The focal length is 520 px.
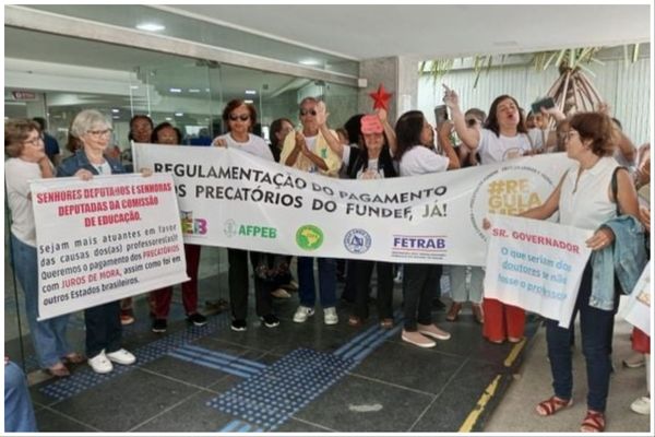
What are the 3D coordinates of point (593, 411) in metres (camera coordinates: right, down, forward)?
(1.22, 0.88, 2.40)

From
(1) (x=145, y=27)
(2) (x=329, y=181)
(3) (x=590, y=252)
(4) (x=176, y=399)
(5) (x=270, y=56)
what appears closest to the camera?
(3) (x=590, y=252)

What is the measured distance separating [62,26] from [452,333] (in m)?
3.35

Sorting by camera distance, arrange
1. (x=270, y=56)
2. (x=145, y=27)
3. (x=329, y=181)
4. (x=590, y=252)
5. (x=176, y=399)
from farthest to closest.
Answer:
(x=270, y=56) > (x=145, y=27) > (x=329, y=181) > (x=176, y=399) > (x=590, y=252)

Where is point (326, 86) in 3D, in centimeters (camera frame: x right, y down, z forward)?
(-1, -164, 654)

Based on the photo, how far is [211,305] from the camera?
4141 mm

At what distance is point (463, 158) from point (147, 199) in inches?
84.3

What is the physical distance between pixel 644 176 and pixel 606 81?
618cm

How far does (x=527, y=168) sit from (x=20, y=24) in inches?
126

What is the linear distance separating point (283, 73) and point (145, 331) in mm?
3231

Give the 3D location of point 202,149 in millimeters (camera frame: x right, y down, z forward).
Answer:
(-833, -462, 3490)

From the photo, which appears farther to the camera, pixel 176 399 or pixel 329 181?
pixel 329 181

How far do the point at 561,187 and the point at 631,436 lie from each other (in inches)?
44.0

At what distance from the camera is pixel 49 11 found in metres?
3.42

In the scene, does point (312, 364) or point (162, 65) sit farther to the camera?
point (162, 65)

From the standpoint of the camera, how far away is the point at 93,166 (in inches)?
118

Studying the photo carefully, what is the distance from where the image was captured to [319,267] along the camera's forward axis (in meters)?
3.67

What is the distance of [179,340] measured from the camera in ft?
11.5

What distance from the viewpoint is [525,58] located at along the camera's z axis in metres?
8.31

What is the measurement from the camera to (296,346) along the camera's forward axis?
3369 millimetres

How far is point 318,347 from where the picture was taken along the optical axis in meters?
3.35

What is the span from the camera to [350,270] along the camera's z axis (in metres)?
4.12

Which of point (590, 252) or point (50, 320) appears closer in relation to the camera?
point (590, 252)
